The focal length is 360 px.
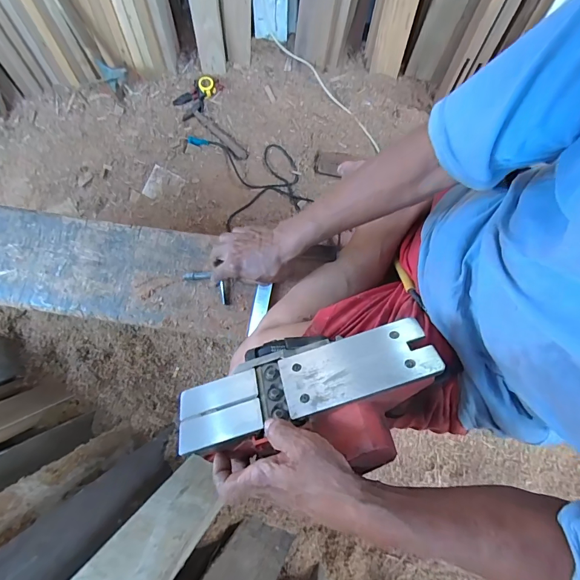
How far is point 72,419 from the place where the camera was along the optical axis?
3.382 ft

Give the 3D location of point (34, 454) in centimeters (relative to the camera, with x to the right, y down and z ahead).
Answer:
(-63.7, 41.1, 90.1)

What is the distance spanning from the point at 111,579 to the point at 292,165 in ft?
3.94

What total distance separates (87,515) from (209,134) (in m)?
1.18

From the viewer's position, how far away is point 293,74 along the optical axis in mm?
1358

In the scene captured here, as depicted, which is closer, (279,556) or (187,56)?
(279,556)

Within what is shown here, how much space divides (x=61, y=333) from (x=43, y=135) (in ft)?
2.49

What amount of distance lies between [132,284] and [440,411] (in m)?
0.53

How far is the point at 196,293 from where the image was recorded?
2.078 ft

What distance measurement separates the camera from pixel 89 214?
1322 mm

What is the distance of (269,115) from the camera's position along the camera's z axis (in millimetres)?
1325

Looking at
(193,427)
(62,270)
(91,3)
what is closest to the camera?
(193,427)

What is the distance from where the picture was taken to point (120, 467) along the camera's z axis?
32.61 inches

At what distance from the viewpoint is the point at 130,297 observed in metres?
0.64

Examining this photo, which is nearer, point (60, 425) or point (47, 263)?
point (47, 263)

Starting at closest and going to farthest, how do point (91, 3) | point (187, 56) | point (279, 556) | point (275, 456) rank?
point (275, 456) < point (279, 556) < point (91, 3) < point (187, 56)

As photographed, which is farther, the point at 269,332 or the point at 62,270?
the point at 62,270

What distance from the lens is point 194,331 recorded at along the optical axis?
0.63 metres

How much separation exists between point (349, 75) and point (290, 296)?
1179mm

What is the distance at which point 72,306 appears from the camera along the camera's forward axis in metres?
0.65

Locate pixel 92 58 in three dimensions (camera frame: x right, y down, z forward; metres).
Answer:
(-0.683, -0.801, 1.251)

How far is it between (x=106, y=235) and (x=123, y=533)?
0.55 meters

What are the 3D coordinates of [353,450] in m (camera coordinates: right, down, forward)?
(0.060, 0.154, 0.346)
